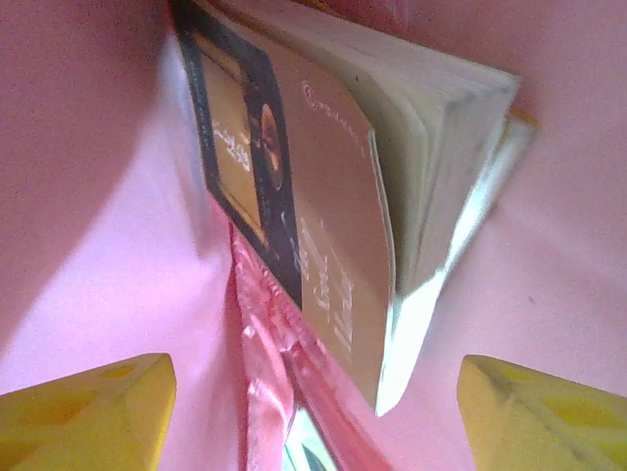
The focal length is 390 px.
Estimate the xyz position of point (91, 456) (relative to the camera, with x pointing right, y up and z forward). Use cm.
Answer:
(-3.6, -3.6, 6.2)

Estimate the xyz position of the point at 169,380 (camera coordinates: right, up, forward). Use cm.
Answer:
(-3.4, -3.5, 9.2)

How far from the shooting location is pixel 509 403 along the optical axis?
7.1 centimetres

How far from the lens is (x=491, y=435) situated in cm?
7.9

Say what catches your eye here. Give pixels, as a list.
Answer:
- brown paperback book [328,206]

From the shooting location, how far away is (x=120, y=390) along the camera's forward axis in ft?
0.237

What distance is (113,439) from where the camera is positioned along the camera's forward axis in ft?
0.222

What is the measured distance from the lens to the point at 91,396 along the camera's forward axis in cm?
7.0

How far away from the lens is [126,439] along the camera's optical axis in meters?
0.072

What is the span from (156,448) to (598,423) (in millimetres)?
88

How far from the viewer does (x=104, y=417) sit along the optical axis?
6.5cm

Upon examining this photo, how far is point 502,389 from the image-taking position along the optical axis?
0.074 m
